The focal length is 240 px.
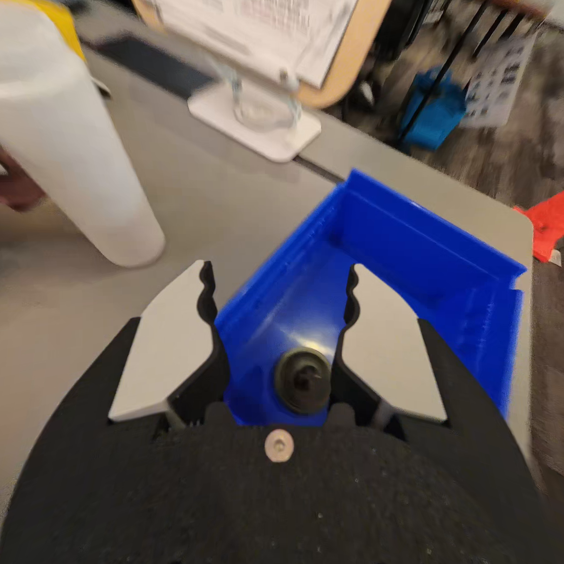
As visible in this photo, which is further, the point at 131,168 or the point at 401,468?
the point at 131,168

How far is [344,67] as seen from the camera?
281 millimetres

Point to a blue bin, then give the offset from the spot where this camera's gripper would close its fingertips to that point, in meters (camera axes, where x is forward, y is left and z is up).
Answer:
(412, 244), offset (0.153, -0.163, 0.037)

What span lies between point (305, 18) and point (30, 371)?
47.6 cm

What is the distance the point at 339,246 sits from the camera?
0.352 meters

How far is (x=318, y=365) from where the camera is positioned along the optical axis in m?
0.261

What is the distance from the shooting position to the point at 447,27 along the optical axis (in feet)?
9.060

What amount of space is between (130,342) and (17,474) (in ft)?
0.814

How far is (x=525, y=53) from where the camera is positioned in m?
1.365

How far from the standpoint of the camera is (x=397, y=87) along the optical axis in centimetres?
208.4

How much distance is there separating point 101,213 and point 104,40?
1.894ft

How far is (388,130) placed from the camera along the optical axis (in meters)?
1.766

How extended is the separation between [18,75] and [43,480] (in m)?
0.196

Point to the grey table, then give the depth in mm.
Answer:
(213, 198), 360 mm

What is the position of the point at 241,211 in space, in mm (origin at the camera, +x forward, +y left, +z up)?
(357, 60, 106)

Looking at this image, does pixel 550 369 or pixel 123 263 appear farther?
pixel 550 369

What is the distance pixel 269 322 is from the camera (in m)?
0.283

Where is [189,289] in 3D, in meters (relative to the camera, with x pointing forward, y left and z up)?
(0.100, 0.039, -0.003)

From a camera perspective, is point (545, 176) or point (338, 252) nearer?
point (338, 252)
